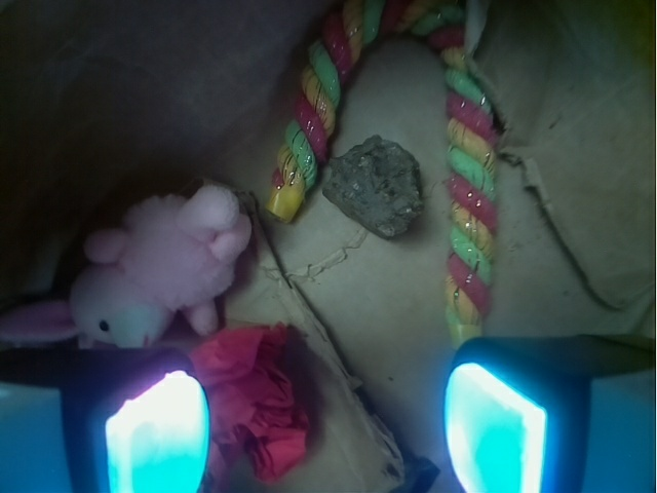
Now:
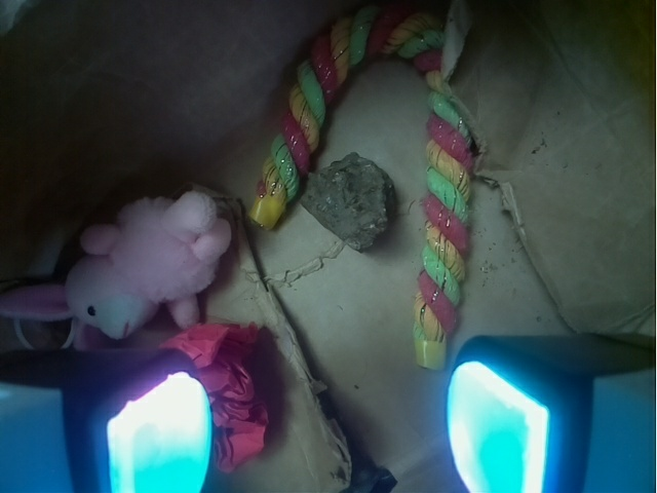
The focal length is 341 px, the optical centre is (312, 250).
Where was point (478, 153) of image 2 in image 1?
[503, 130]
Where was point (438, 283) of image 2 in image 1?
[471, 265]
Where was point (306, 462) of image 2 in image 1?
[346, 462]
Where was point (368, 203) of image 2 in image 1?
[399, 187]
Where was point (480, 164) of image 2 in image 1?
[505, 141]
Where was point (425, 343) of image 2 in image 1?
[461, 327]
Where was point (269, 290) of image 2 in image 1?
[292, 286]
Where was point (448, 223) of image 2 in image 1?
[479, 203]
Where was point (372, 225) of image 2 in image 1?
[408, 209]
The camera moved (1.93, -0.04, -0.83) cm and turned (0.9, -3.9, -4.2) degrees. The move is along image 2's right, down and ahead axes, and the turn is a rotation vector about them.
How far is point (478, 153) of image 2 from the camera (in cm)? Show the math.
In image 1: (503, 130)
Lens distortion: small
Corrected for the turn = (503, 130) rotated by (-0.9, 3.9, 4.2) degrees = (542, 147)
Parallax in x = 542 - 478 = 64 px
Pixels from centre = 542 - 312 = 230 px
Depth = (focal length * move right - pixels from centre * move ahead) / parallax = (341 * 1.93 - 230 * (-0.83)) / 64 = (658.13 - (-190.9)) / 64 = 849.03 / 64 = 13.3 cm
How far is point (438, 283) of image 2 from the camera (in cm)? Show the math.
In image 1: (471, 265)
Lens distortion: small
Corrected for the turn = (471, 265) rotated by (-0.9, 3.9, 4.2) degrees = (499, 284)
Parallax in x = 499 - 438 = 61 px
Pixels from centre = 499 - 312 = 187 px
Depth = (focal length * move right - pixels from centre * move ahead) / parallax = (341 * 1.93 - 187 * (-0.83)) / 61 = (658.13 - (-155.21)) / 61 = 813.34 / 61 = 13.3 cm
